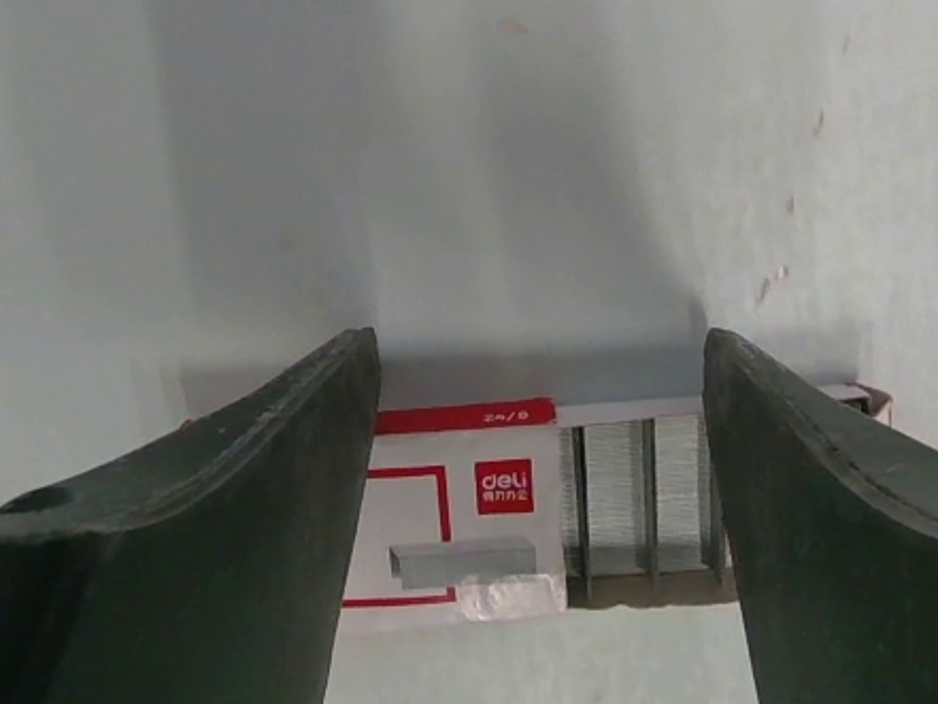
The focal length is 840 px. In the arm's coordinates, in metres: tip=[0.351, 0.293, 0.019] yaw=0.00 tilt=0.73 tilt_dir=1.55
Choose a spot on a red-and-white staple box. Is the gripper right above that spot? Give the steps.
Red-and-white staple box: at (462, 532)
Where the gripper would land: (539, 353)
Offset right in the image: about -0.014 m
Offset up in the image: about -0.033 m
Image right, in the arm's axes = (cos(yaw), sin(yaw)) = (cos(0.00), sin(0.00)) = (1.000, 0.000)
Image up, in the arm's axes = (-sin(yaw), cos(yaw)) = (0.000, 1.000)
Move = offset right * image right + offset up * image up = -0.014 * (1.000, 0.000) + (-0.033) * (0.000, 1.000) = (-0.014, -0.033) m
New position = tip + move = (0.351, 0.293) + (-0.014, -0.033) = (0.337, 0.260) m
Length of the move = sqrt((-0.014)^2 + (-0.033)^2) = 0.036 m
Lined up (within 0.02 m)? 0.036 >= 0.02, so no
